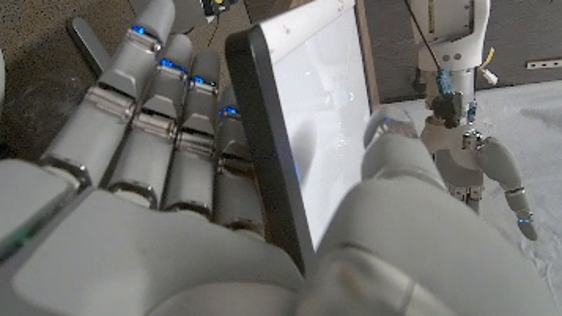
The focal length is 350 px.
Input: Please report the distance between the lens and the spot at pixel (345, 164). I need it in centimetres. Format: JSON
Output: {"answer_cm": 21.4}
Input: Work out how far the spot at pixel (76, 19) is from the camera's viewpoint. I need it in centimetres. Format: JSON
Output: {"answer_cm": 101.7}
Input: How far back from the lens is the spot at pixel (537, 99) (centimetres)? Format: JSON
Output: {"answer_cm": 109.8}
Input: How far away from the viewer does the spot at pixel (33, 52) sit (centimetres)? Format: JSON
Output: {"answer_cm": 92.0}
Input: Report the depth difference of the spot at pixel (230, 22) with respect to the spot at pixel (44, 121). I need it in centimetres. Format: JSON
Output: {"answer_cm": 98.8}
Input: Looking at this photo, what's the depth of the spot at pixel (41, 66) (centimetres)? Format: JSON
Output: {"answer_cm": 94.4}
